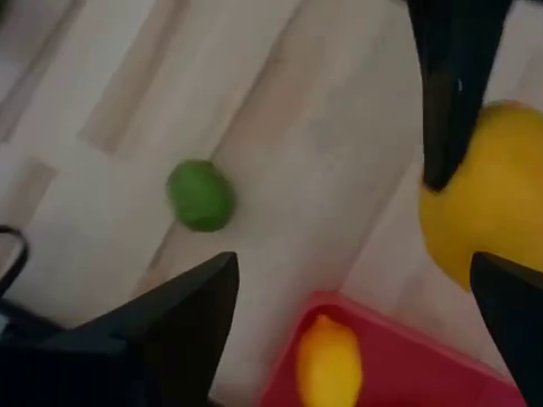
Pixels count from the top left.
[INFO] L/R of the held fruit at (511, 204) w.r.t. gripper: right
[INFO] TCP vertical move in camera frame for the held fruit at (511, 204): up
[INFO] the held fruit at (511, 204) distance from lens (inches): 4.6
